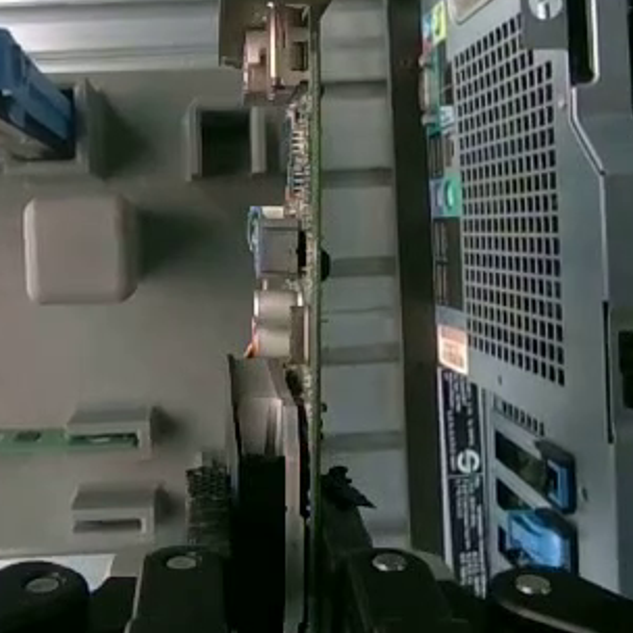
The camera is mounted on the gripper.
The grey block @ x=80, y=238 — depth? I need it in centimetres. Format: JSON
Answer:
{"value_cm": 22.1}
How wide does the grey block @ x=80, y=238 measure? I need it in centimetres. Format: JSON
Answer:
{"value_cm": 3.0}
